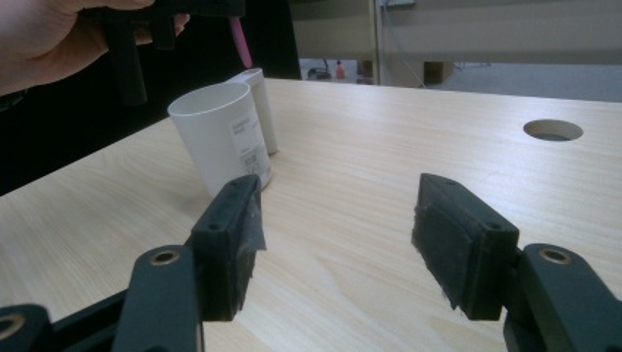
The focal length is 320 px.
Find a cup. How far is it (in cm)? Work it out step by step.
Pixel: (213, 113)
Edge pixels: (188, 149), (260, 129)
Size in the image = √((260 - 188)² + (149 - 129)²) = 75 px
True size ≈ 6.7 cm
Depth = focal length · true size / size in the image = 320 · 6.7 / 75 = 28.6 cm
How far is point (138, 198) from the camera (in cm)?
35.3
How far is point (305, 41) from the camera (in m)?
1.923
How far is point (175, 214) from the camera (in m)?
0.314
